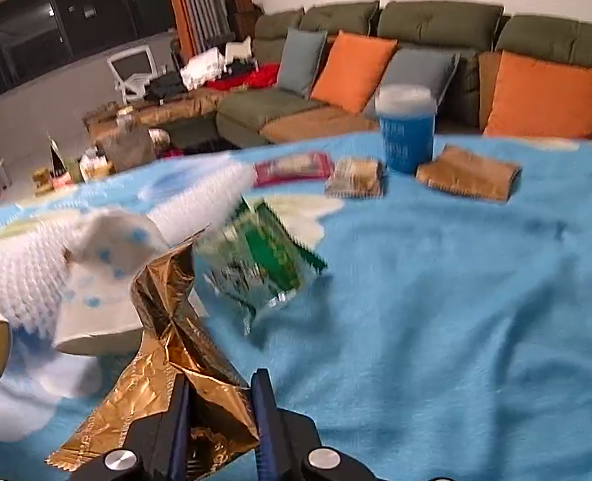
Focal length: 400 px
Query: Give the pixel coordinates of a blue flowered cloth.
Result: column 506, row 326
Query: Where in the image do you see a red packet, and how far from the camera (in mm)?
Result: column 293, row 167, 406 mm
Query: is the camera less than 6000 mm away from the spot at pixel column 17, row 60
Result: yes
Query: Does the spot at pixel column 548, row 149 lie beyond 200 mm of the camera?
Result: yes
